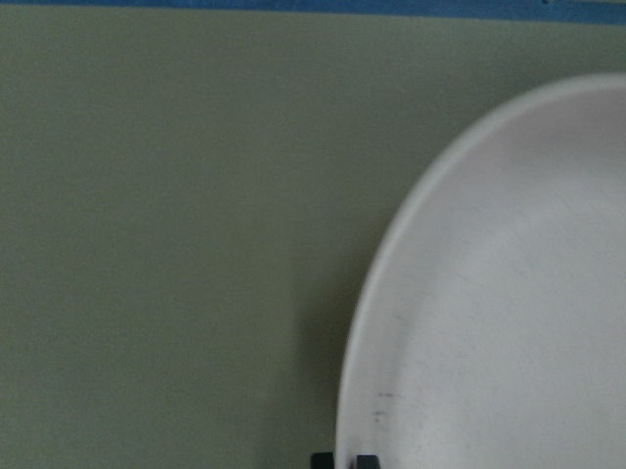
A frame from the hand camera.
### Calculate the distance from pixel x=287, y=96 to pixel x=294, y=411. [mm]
117 millimetres.

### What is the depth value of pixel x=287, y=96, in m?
0.17 metres.

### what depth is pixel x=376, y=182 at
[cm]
18 centimetres.

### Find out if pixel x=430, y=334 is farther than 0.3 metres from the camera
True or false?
False.

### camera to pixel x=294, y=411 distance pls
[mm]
167 millimetres.

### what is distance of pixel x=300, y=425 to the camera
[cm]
17 centimetres.

